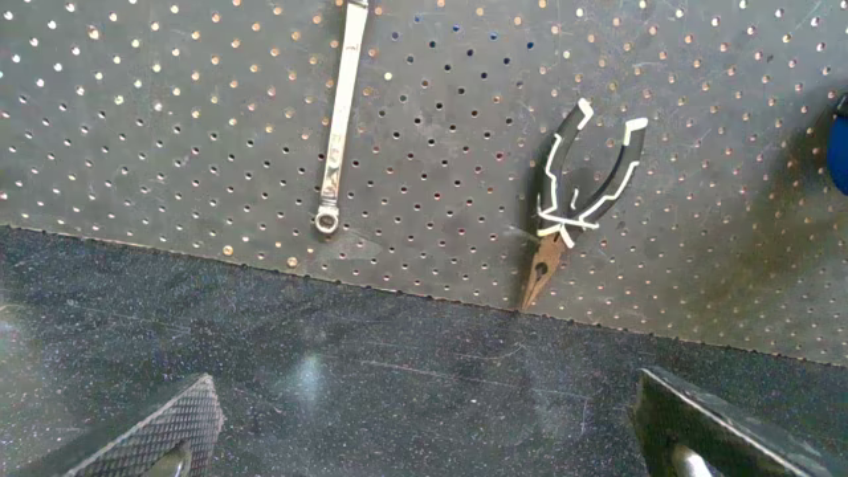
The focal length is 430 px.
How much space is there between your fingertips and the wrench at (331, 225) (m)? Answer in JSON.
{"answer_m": 0.254}

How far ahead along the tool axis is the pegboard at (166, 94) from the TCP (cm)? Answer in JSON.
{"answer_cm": 22.8}

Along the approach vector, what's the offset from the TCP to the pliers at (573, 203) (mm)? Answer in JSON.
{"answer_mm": 246}

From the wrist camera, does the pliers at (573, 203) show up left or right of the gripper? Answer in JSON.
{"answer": "right"}

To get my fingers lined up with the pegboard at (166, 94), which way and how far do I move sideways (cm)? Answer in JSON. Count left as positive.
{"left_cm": 18.9}

